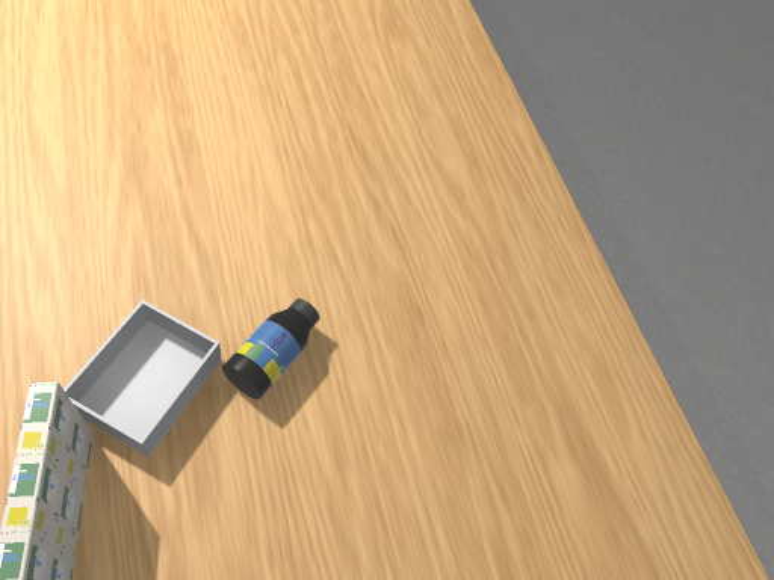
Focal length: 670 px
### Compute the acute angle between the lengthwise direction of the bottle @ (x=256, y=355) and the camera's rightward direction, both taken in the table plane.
56 deg

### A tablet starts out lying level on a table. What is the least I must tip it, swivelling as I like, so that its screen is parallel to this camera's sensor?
32 deg

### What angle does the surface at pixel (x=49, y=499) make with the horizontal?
90 deg

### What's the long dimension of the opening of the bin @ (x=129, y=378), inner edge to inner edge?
0.103 m

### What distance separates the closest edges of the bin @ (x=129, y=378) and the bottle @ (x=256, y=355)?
0.012 m

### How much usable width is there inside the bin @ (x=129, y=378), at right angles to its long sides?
0.077 m

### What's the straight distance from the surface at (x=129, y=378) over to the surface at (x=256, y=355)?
0.121 m

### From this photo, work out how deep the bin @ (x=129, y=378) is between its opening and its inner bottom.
0.033 m

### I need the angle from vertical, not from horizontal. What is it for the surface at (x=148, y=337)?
90 deg

